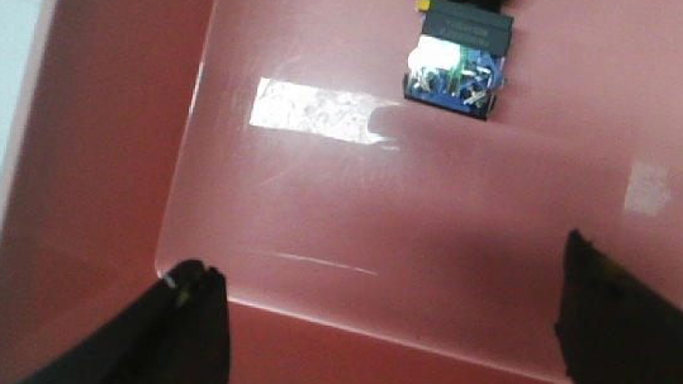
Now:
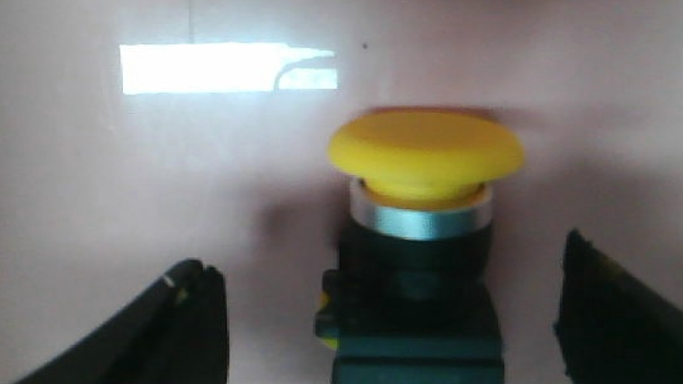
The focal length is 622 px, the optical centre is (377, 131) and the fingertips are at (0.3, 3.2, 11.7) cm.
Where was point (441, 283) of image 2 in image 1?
out of view
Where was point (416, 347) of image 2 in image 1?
[469, 13]
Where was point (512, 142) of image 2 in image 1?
out of view
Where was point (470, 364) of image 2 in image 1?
[495, 28]
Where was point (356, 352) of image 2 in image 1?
[438, 9]
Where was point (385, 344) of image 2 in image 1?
[454, 7]
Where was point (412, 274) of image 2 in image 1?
out of view
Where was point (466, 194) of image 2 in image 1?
out of view
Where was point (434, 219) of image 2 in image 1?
out of view
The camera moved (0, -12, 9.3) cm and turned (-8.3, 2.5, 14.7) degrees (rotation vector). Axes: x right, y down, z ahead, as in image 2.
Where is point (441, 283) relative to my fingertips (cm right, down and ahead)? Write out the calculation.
Same point in image 1: out of view, so can't triangulate
Depth by eye ≈ 11.8 cm
Right of the camera = (x − centre x) × depth ÷ focal length = (441 − 377) × 11.8 ÷ 622 = 1.2 cm
Down from the camera = (y − centre y) × depth ÷ focal length = (283 − 131) × 11.8 ÷ 622 = 2.9 cm
Offset = (right, down, depth) − fingertips = (1.2, 2.9, 11.8) − (0.3, 3.2, 11.7) = (0.9, -0.3, 0.1) cm
Between the fingers? yes
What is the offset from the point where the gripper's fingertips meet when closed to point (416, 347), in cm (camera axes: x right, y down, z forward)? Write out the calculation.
Same point in image 1: (469, 13)
Lens distortion: small
With the camera's turn undone = (469, 13) rotated by (8.3, -2.5, -14.7) degrees = (399, -99)
Disparity in y = -99 − 347 = -446 px
Pixels from centre = -99 − 131 = -230 px
Depth = (focal length × move down − pixels from centre × move ahead) ÷ disparity = (622 × (-12) − (-230) × 9.3) ÷ (-446) = (-7464 − (-2139)) ÷ (-446) = -5325 ÷ (-446) = 11.9 cm
Right of the camera = (x − centre x) × depth ÷ focal length = (416 − 377) × 11.9 ÷ 622 = 0.7 cm
Down from the camera = (y − centre y) × depth ÷ focal length = (347 − 131) × 11.9 ÷ 622 = 4.1 cm
Offset = (right, down, depth) − fingertips = (0.7, 4.1, 11.9) − (0.3, 3.2, 11.7) = (0.4, 0.9, 0.2) cm
Between the fingers? yes
